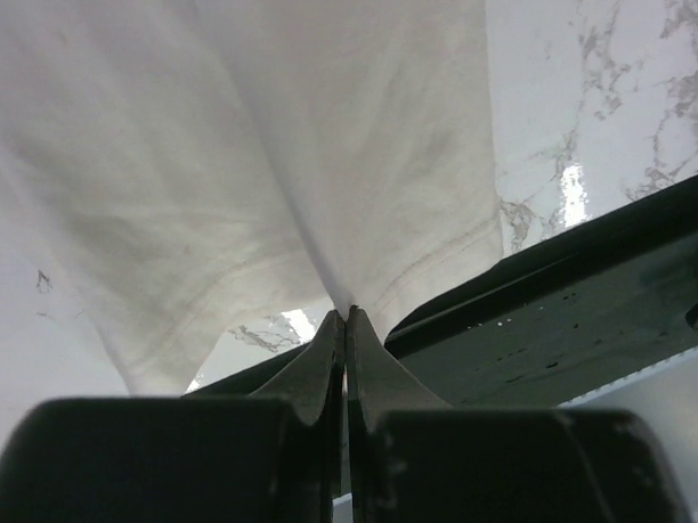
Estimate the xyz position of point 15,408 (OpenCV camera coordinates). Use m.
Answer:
(-0.170, 0.075, 0.225)

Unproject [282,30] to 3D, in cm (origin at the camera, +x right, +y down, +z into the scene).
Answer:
(-2.3, -7.9, 15.2)

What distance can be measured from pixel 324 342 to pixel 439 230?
11.8 centimetres

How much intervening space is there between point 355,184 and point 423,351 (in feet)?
0.398

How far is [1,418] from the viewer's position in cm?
22.7

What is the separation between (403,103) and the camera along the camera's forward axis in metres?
0.177

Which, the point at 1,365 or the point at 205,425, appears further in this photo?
the point at 1,365

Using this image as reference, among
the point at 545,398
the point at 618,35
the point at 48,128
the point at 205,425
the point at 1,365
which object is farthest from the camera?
the point at 545,398

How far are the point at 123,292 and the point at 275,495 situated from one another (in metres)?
0.166

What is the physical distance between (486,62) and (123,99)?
137 millimetres

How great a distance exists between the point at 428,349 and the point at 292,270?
101 millimetres

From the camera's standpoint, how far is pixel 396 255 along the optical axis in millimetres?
208

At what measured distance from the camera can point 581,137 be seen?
0.205 meters

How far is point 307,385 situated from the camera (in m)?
0.084

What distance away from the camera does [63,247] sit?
0.166m

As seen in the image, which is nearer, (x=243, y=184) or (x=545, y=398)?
(x=243, y=184)

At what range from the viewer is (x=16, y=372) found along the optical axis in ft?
0.697

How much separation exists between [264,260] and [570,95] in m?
0.153

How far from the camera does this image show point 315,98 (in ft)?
0.550

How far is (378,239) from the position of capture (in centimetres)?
20.1

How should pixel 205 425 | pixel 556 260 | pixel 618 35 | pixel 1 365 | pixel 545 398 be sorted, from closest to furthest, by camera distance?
pixel 205 425
pixel 618 35
pixel 1 365
pixel 556 260
pixel 545 398

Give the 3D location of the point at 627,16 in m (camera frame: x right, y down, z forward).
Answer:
(0.112, -0.099, 0.178)

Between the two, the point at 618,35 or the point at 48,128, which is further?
the point at 618,35
